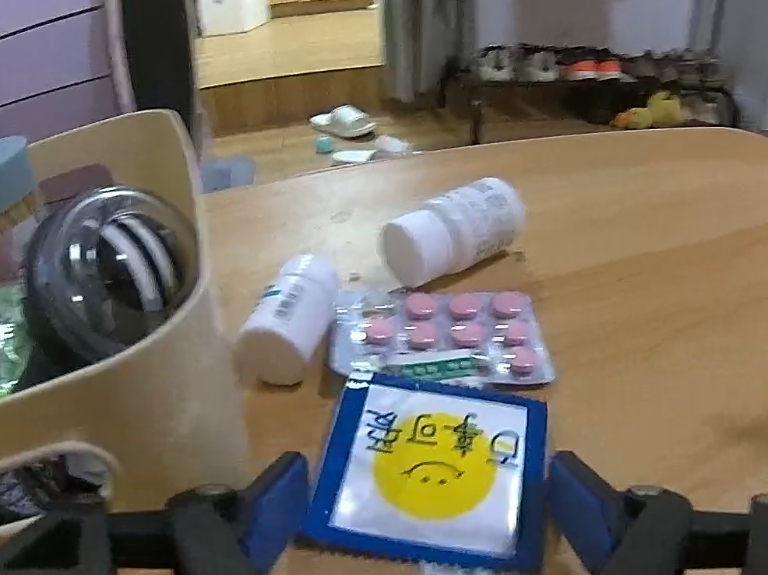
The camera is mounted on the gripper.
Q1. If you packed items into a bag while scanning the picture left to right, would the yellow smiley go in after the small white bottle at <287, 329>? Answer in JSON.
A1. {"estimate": "yes"}

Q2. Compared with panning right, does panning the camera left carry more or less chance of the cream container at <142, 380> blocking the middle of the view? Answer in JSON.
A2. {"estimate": "more"}

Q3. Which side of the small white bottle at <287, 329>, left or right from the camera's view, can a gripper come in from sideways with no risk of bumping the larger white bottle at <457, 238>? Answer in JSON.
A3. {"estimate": "left"}

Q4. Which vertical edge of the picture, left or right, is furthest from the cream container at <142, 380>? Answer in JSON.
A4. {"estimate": "right"}

